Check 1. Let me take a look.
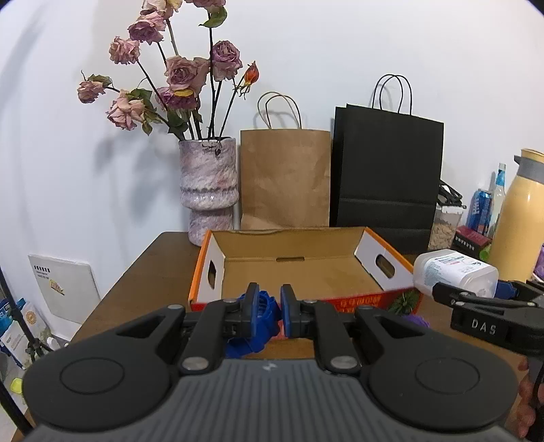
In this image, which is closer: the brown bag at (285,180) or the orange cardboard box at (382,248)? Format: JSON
{"value": "orange cardboard box"}
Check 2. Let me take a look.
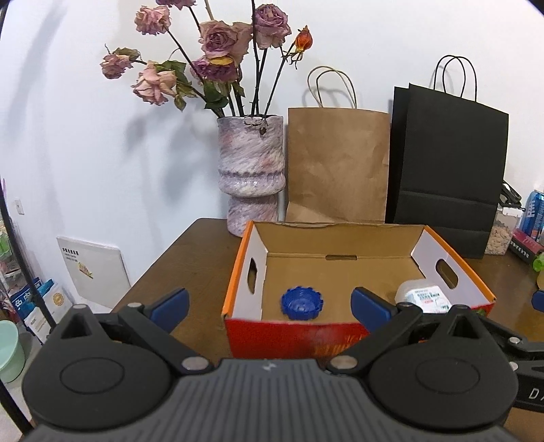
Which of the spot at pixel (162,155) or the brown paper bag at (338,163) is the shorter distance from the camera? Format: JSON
{"value": "brown paper bag at (338,163)"}
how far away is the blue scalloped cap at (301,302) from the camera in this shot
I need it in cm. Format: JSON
{"value_cm": 31.3}
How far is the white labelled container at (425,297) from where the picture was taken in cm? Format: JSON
{"value_cm": 27.8}
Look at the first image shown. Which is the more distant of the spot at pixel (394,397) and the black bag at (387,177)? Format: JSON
{"value": "black bag at (387,177)"}
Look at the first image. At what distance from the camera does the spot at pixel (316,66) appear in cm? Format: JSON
{"value_cm": 52.5}
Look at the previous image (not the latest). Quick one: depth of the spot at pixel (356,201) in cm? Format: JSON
{"value_cm": 52.8}
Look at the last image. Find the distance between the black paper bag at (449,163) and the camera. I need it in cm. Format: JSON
{"value_cm": 38.6}
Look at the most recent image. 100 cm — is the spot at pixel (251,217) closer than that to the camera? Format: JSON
{"value": true}
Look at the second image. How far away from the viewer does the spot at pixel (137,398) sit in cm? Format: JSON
{"value_cm": 4.1}
